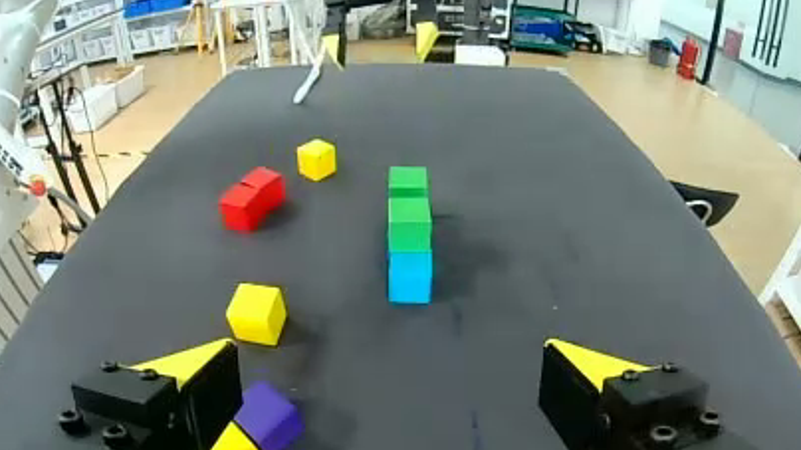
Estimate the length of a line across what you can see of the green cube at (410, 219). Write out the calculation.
Real span ≈ 3.7 cm
Edges: (410, 199), (410, 250)
Apparent span = 250 − 199 = 51 px
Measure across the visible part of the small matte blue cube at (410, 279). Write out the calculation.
Real span ≈ 3.7 cm
Edges: (410, 252), (410, 302)
Apparent span = 302 − 252 = 50 px
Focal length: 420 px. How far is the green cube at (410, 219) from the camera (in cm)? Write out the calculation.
Distance from the camera = focal length × real span ÷ apparent span = 420 × 3.7 ÷ 51 = 30.5 cm
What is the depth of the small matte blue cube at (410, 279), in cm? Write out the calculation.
Distance from the camera = focal length × real span ÷ apparent span = 420 × 3.7 ÷ 50 = 31.1 cm
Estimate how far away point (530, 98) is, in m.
0.661
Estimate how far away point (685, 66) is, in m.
3.650
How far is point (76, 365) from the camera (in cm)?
22.8
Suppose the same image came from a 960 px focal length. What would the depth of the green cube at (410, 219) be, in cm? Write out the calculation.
Distance from the camera = focal length × real span ÷ apparent span = 960 × 3.7 ÷ 51 = 69.6 cm
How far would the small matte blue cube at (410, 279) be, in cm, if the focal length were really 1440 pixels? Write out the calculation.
Distance from the camera = focal length × real span ÷ apparent span = 1440 × 3.7 ÷ 50 = 106.6 cm
